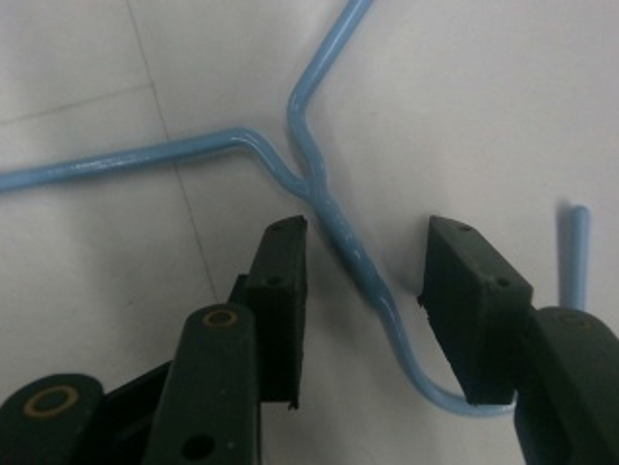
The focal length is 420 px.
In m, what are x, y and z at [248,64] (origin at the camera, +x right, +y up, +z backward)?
(-0.015, 0.041, -0.103)

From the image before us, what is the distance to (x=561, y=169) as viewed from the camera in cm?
10.4

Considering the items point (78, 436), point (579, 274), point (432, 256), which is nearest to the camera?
point (78, 436)

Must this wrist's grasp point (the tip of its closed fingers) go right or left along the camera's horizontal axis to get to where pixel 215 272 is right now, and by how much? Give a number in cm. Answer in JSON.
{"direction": "left", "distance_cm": 3.8}

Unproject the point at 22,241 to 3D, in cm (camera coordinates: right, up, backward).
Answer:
(-7.5, -0.2, -11.2)

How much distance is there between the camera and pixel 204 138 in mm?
105

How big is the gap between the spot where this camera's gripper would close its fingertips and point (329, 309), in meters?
0.016

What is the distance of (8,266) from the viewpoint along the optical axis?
0.372 feet

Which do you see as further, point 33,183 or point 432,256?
point 33,183

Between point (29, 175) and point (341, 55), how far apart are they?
8.4cm

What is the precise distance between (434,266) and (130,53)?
3.44 inches

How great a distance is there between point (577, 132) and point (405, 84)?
45 mm

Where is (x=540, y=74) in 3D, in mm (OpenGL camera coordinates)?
(57, 39, -100)

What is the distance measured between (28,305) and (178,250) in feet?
0.144

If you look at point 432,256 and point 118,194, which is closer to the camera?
point 432,256

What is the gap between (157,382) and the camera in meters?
0.067

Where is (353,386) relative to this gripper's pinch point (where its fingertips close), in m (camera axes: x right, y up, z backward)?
(-0.002, -0.036, -0.004)

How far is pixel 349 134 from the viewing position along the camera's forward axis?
0.105 m

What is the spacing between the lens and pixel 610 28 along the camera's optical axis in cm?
9.8

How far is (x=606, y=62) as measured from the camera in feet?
0.325

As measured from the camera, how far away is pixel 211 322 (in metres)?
0.069

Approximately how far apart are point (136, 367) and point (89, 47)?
0.272 ft

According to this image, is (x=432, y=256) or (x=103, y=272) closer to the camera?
(x=432, y=256)

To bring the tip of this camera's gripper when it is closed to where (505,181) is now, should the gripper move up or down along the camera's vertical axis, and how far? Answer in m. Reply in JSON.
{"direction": "up", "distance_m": 0.019}

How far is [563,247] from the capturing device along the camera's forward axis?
0.108 metres

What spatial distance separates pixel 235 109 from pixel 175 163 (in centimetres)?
2.0

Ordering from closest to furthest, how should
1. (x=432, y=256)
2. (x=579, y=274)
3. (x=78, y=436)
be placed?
(x=78, y=436) < (x=432, y=256) < (x=579, y=274)
